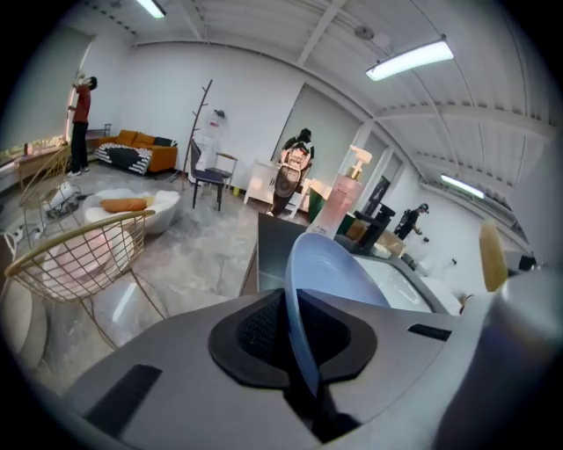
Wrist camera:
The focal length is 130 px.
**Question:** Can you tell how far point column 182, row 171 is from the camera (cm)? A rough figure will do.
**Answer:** Somewhere near 218 centimetres.

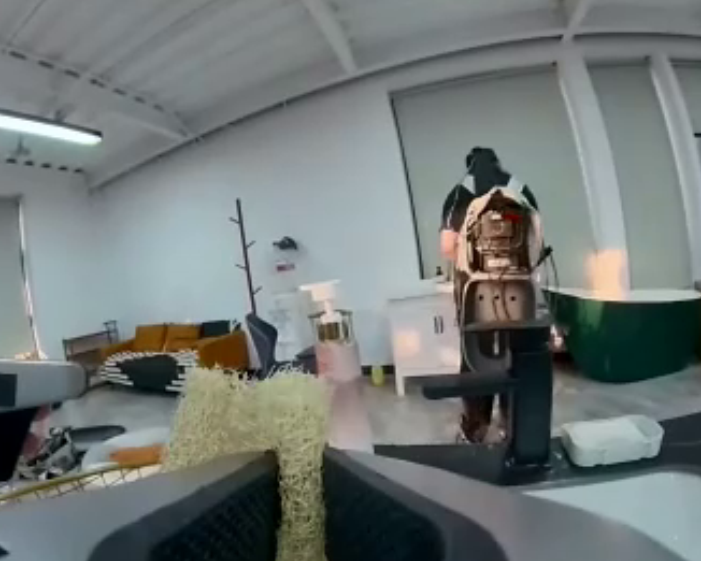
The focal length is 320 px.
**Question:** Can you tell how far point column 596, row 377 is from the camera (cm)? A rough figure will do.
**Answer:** Somewhere near 201 centimetres.

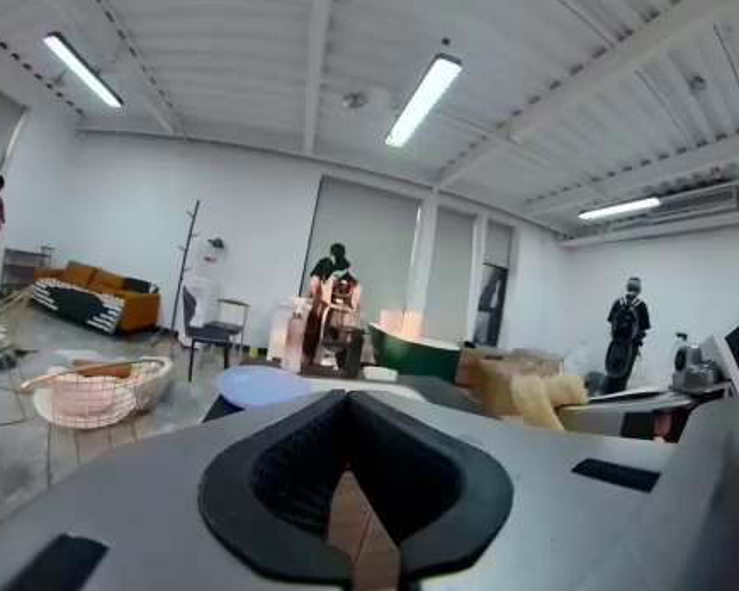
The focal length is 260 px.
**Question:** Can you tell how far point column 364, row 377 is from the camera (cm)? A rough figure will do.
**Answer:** Somewhere near 97 centimetres.

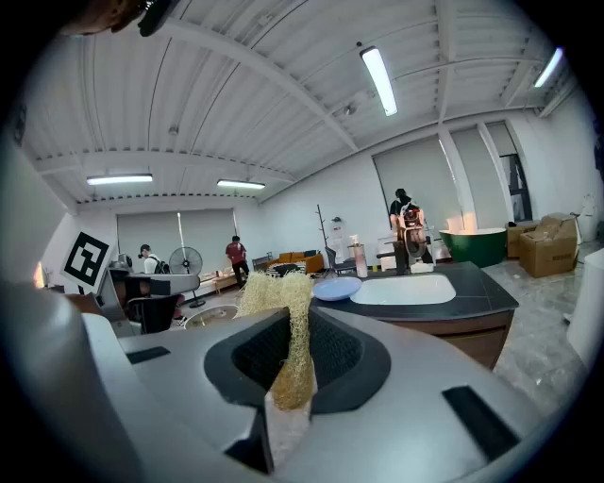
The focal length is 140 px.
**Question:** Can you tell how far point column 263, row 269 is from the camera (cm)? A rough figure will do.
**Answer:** Somewhere near 455 centimetres.

